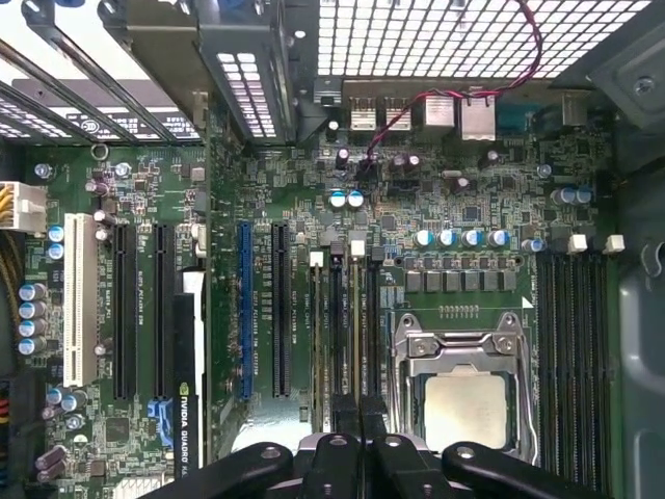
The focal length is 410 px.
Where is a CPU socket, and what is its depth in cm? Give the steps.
Location: (468, 406)
Edges: (389, 388), (530, 387)
Span in the image = sqrt((530 - 389)**2 + (388 - 387)**2) = 141 px
Physical span ~ 7.6 cm
Depth = focal length * physical span / span in the image = 410 * 7.6 / 141 = 22.1 cm
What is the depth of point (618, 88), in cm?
17.4
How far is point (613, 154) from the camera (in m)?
0.228
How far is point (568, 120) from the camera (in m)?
0.203
